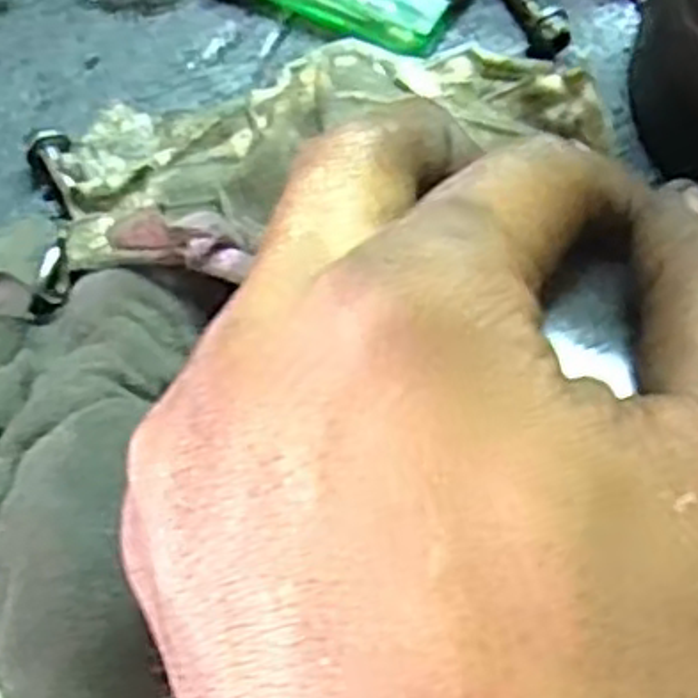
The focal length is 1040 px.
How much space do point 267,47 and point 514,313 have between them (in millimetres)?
201

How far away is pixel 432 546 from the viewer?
0.123 m

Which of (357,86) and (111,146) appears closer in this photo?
(357,86)

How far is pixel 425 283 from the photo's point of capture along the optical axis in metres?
0.132

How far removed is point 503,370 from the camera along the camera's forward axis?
0.425ft

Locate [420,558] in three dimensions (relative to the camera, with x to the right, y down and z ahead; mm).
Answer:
(9, 25, 123)

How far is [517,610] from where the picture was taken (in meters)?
0.119

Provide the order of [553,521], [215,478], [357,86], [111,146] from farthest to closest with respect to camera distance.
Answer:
[111,146] > [357,86] > [215,478] > [553,521]

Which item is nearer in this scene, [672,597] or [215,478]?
[672,597]

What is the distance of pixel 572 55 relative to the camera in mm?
306

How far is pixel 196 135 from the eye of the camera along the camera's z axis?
280 mm

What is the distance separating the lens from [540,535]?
0.392 ft

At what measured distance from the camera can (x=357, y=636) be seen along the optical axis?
125 millimetres

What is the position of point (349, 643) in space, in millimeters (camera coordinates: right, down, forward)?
(0, 36, 126)

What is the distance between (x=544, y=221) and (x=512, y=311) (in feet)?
0.081

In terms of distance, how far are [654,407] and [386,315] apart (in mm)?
37

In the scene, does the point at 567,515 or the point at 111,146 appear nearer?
the point at 567,515

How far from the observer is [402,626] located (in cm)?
12.2

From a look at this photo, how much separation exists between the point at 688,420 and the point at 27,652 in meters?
0.133

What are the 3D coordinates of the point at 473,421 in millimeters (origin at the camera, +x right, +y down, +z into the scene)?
(15, 9, 125)

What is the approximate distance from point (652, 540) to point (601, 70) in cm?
21.7

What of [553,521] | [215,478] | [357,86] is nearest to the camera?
[553,521]

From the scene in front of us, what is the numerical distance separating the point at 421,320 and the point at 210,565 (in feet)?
0.150
